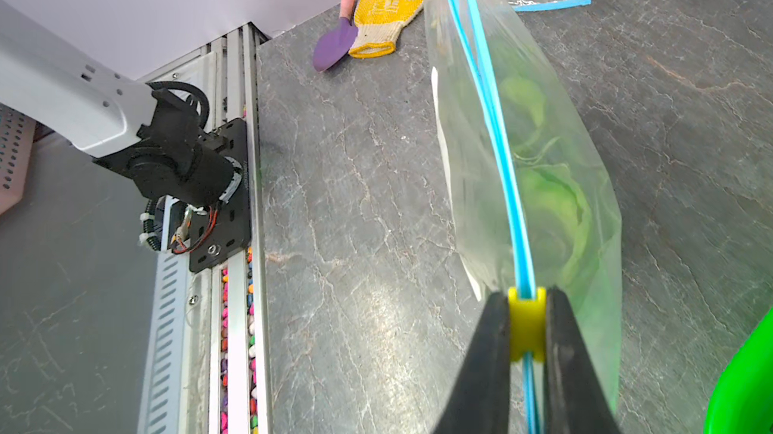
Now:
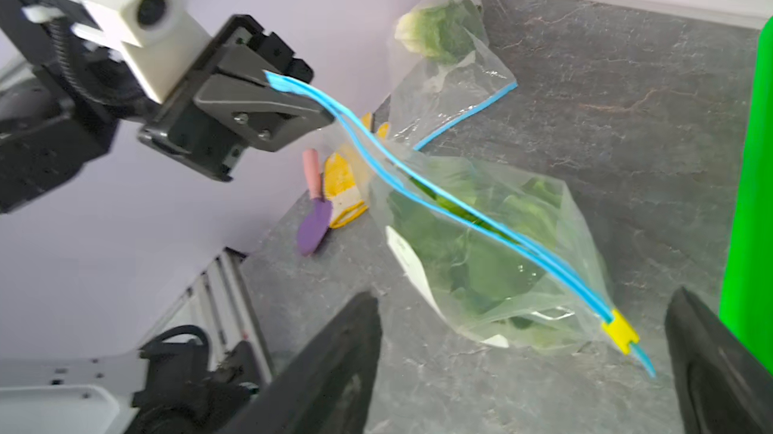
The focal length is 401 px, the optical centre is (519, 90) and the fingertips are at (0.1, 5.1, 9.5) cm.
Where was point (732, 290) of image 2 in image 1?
[752, 357]
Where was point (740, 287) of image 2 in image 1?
[762, 359]
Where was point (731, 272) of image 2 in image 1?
[758, 338]
